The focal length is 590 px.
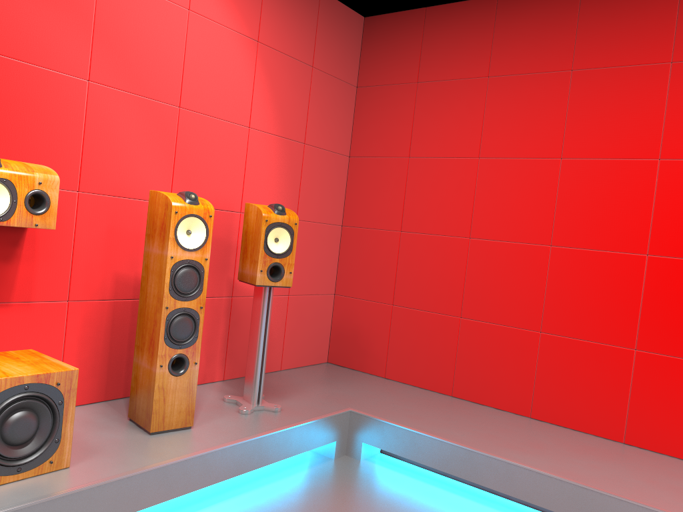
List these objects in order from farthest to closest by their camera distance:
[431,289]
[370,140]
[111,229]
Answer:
[370,140], [431,289], [111,229]

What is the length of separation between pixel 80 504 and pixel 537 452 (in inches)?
79.1

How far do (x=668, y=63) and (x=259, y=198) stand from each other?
7.68 feet

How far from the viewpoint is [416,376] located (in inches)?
152

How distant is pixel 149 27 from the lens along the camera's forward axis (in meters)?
2.87

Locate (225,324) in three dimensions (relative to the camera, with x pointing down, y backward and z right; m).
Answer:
(0.40, -3.47, -0.68)

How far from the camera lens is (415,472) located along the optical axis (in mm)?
3072

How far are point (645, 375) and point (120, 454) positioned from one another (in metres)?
2.56

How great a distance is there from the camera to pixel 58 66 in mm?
2542

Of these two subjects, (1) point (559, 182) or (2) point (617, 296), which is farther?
(1) point (559, 182)

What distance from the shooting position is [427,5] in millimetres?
3931

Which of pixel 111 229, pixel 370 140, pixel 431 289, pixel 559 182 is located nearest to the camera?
pixel 111 229

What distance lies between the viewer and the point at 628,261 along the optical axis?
313 centimetres

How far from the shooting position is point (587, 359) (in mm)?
3239

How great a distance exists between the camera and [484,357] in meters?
3.59

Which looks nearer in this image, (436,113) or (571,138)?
(571,138)

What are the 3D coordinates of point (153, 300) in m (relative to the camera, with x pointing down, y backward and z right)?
(0.19, -2.56, -0.81)

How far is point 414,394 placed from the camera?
3673mm

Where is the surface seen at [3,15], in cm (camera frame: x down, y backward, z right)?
(-95, -235, -134)

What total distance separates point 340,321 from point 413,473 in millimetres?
1409

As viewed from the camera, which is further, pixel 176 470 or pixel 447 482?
pixel 447 482

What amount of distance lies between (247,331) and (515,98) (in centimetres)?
214

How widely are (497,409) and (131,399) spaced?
2.09 meters
